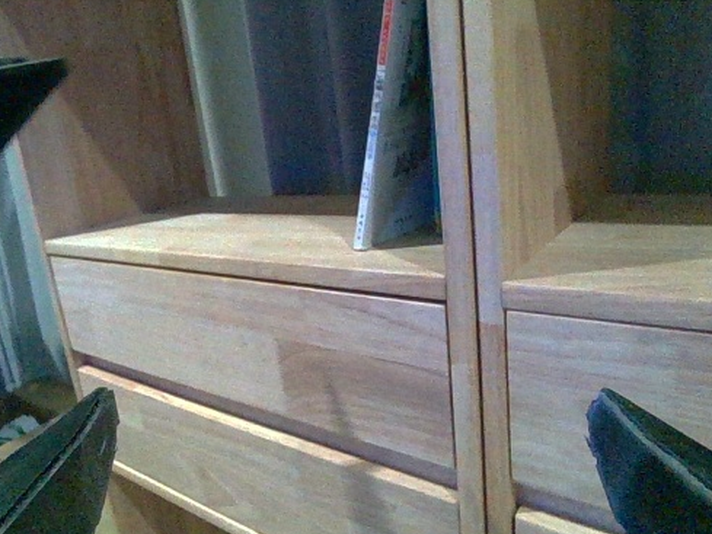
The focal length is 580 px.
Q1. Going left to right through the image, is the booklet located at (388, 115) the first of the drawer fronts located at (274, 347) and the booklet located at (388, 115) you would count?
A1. no

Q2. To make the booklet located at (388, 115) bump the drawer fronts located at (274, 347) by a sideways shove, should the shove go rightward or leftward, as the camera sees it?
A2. leftward

